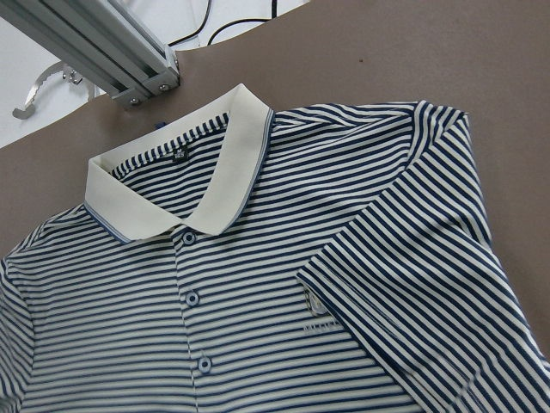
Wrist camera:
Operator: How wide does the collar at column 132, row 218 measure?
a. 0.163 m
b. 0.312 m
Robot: a
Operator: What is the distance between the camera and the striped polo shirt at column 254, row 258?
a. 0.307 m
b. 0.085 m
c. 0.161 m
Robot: a
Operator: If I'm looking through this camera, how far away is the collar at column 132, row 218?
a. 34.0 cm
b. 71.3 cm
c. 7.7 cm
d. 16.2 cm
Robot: a
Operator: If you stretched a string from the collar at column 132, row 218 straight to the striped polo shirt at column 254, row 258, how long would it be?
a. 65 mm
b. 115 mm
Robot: b
